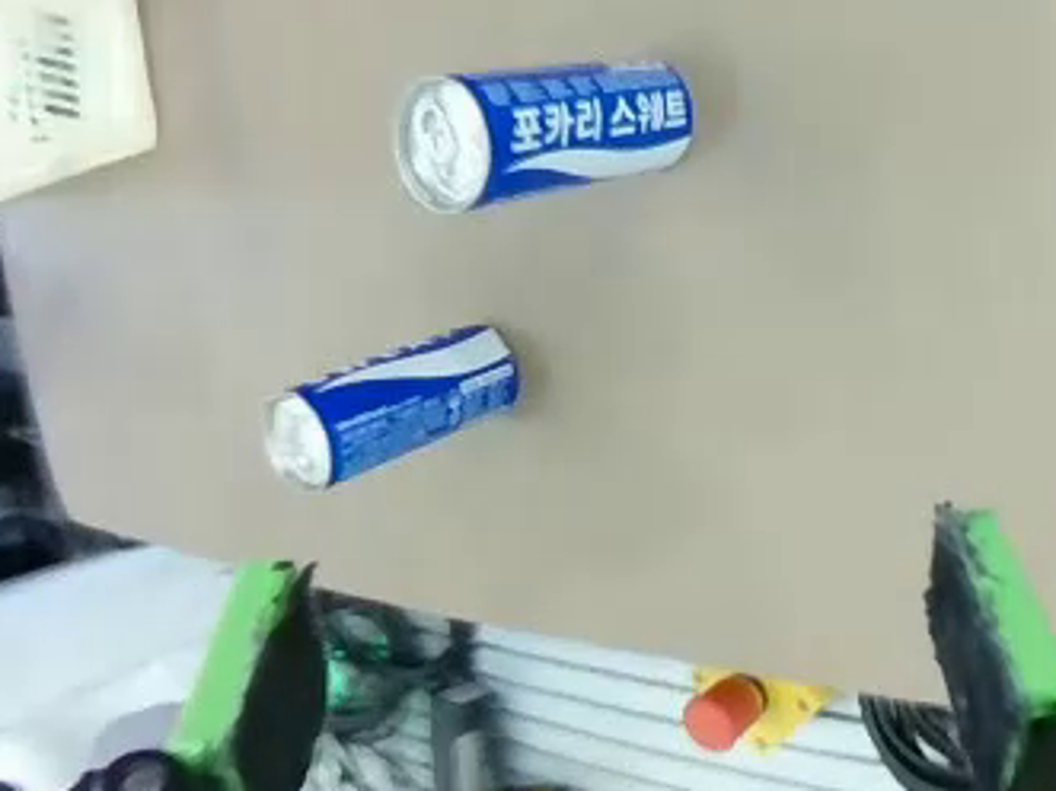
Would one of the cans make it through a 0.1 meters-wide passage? Yes
